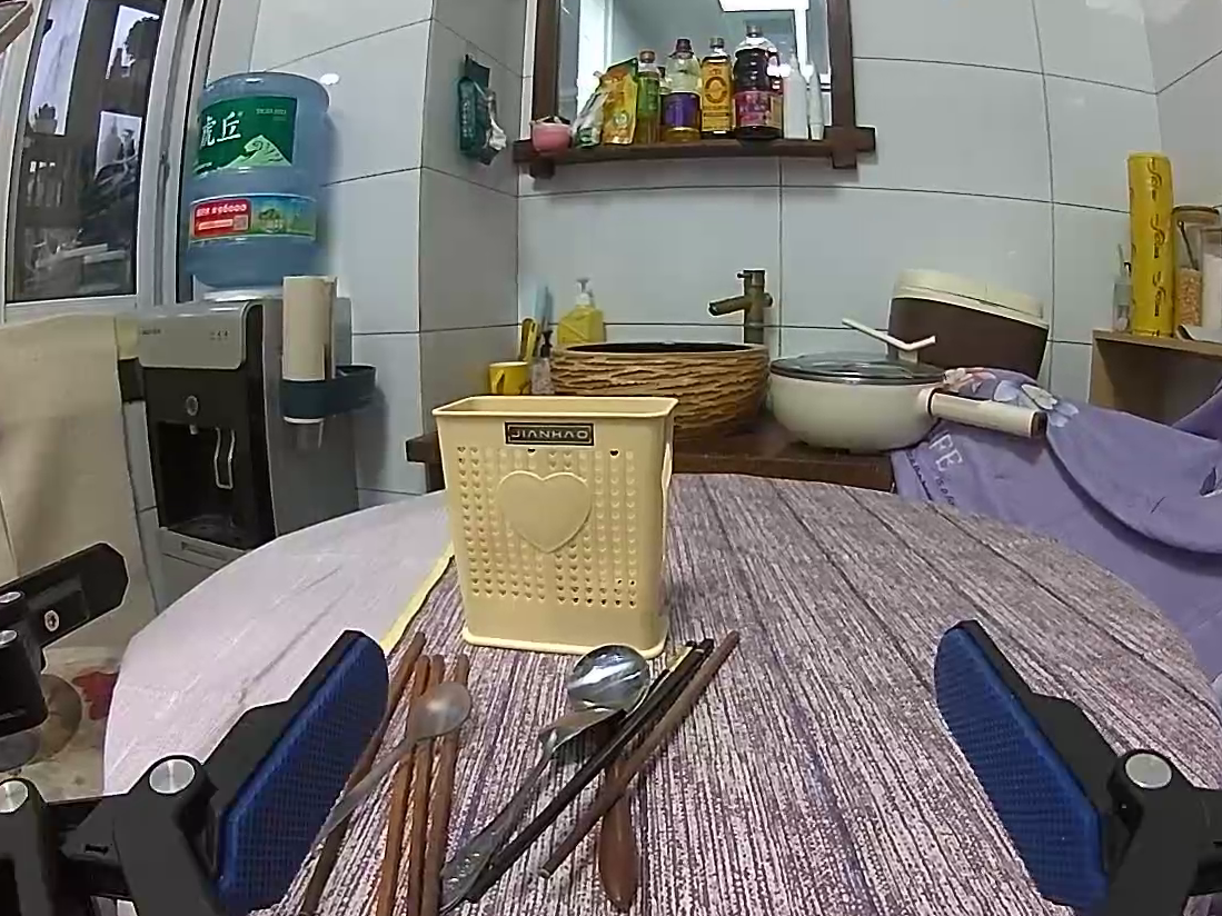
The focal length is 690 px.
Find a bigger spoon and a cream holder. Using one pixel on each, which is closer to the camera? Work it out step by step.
Bigger spoon: at (604, 684), depth: about 33.2 cm
Cream holder: at (554, 523), depth: about 39.3 cm
Compare the depths: 33.2 < 39.3
Closer to the camera: bigger spoon
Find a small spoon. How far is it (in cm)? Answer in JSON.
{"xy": [431, 717], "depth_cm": 30.4}
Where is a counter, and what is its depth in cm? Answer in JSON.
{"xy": [887, 800], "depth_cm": 26.2}
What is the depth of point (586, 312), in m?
1.415
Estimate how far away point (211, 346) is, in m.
0.911
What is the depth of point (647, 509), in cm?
38.7
